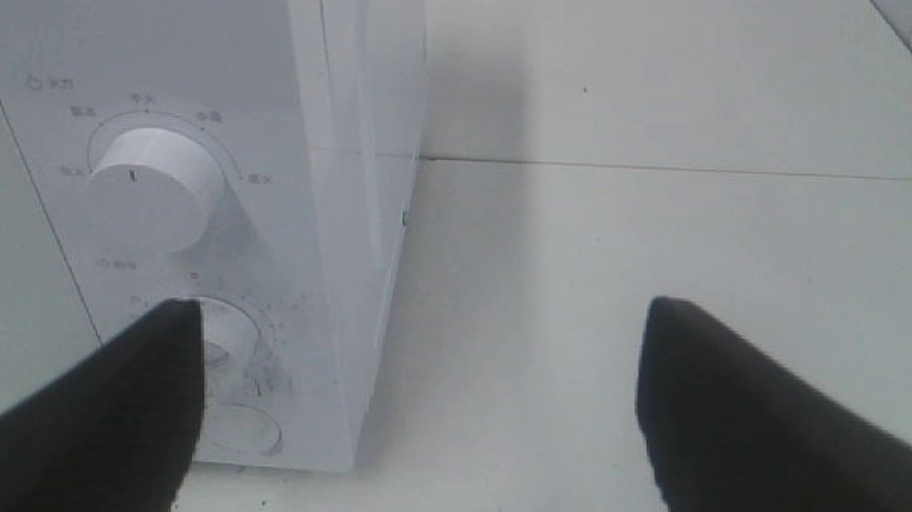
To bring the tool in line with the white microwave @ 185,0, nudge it left.
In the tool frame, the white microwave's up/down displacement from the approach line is 3.8 cm up.
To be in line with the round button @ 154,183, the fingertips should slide 7.6 cm to the left.
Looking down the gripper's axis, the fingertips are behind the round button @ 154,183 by 10.3 cm.
